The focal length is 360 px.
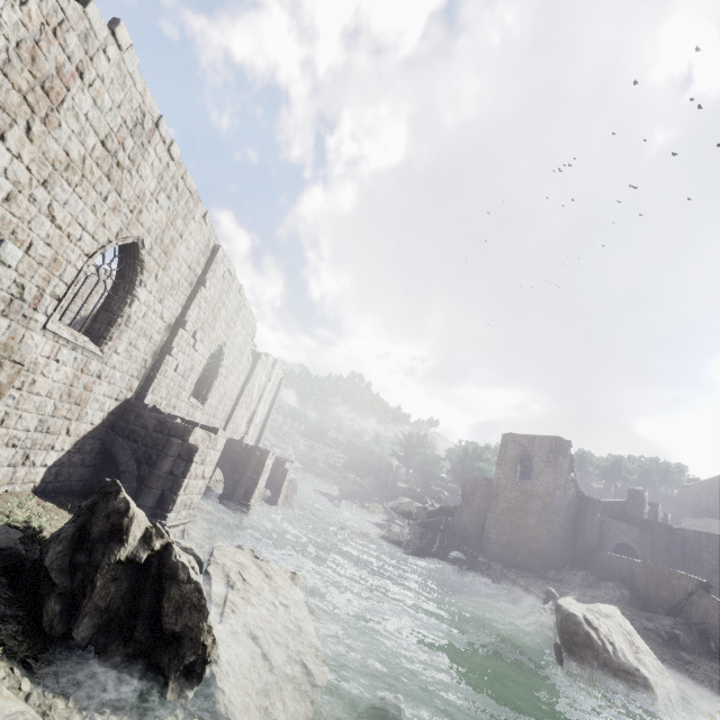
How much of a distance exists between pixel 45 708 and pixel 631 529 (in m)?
40.2

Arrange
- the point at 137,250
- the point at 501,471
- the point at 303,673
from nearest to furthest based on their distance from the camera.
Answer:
the point at 303,673
the point at 137,250
the point at 501,471

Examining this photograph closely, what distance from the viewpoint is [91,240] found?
8.57 metres

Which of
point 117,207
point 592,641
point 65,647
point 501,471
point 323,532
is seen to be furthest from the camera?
point 501,471

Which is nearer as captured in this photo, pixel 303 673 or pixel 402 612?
pixel 303 673

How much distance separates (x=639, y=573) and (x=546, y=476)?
8.63 meters

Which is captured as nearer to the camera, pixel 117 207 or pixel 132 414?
pixel 117 207

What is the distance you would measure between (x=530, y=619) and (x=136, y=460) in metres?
21.5

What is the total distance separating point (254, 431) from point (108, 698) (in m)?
24.6

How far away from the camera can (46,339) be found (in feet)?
27.1

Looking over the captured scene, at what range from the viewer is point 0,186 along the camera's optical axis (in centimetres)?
632

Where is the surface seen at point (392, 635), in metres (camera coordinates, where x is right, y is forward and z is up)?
(1.26, 14.15, -10.81)

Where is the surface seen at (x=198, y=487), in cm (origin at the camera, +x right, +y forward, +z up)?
(-546, 1218, -432)

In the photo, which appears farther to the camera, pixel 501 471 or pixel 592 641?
pixel 501 471

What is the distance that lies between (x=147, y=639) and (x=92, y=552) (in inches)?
68.3

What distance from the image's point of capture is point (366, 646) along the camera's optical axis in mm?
12203

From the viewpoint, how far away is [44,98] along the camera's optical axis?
652cm

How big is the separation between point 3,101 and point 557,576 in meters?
36.1

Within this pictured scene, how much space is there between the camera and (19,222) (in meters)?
6.84

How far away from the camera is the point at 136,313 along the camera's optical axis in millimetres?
10898

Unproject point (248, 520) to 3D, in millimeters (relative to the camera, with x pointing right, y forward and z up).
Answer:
(-6151, 19781, -8809)

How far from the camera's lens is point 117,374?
10.9 metres

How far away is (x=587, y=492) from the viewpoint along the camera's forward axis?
64250 mm
